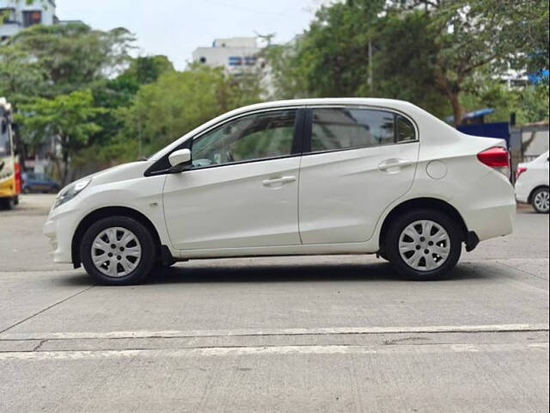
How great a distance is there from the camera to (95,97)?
57156mm

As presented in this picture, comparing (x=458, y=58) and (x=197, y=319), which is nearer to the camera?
(x=197, y=319)

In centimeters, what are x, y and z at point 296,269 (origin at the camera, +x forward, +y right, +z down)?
(863, 24, 68)

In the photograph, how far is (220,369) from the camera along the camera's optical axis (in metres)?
4.68

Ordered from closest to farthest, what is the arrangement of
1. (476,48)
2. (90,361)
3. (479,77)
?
(90,361), (476,48), (479,77)

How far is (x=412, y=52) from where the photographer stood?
27516mm

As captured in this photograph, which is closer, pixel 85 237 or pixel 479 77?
pixel 85 237

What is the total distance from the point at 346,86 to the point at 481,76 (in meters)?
6.50

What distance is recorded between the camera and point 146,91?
57.4 meters

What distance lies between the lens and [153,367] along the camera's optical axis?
4730 millimetres

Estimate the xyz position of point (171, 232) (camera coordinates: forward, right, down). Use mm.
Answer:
(7676, -992, 251)

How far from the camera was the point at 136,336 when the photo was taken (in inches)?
215

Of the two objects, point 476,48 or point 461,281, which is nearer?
point 461,281

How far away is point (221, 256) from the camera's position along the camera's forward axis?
25.4 feet

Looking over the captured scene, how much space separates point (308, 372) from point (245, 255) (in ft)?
10.6

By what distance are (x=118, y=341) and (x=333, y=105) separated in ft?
11.5

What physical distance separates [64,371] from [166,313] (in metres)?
1.60

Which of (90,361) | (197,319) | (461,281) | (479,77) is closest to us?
(90,361)

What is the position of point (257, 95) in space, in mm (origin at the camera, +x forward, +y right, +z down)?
(56406, -1240, -7772)

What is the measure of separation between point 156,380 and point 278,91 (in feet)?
167

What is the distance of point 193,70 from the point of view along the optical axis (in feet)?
195

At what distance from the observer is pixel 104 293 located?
23.9 ft

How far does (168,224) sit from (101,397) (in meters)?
3.55
